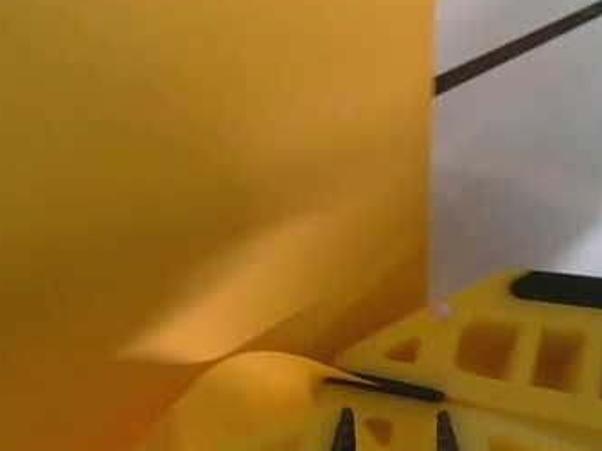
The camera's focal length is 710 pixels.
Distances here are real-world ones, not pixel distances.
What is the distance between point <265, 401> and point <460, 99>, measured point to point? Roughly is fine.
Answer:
approx. 7cm
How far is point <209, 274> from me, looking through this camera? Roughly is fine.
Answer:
approx. 11cm
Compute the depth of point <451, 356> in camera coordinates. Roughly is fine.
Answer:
approx. 12cm
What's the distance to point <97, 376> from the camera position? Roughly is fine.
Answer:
approx. 10cm
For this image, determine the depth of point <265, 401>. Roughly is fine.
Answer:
approx. 12cm
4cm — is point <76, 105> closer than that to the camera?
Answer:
no
